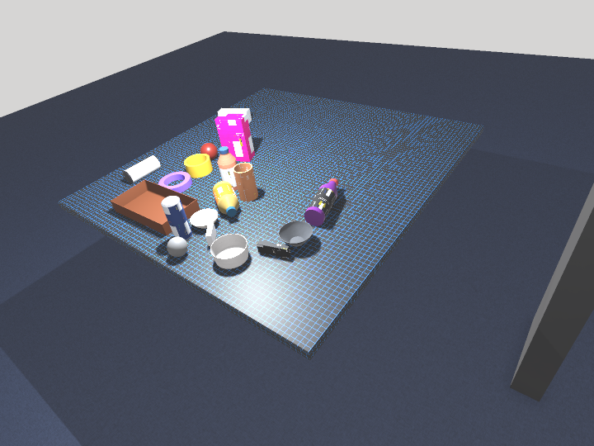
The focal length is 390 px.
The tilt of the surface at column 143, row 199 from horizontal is 1°.
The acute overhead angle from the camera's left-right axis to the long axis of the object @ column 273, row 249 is 22°.
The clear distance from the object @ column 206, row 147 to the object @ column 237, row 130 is 33 mm.
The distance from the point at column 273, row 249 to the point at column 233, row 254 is 118 mm.
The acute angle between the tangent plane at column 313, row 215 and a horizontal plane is 89°.
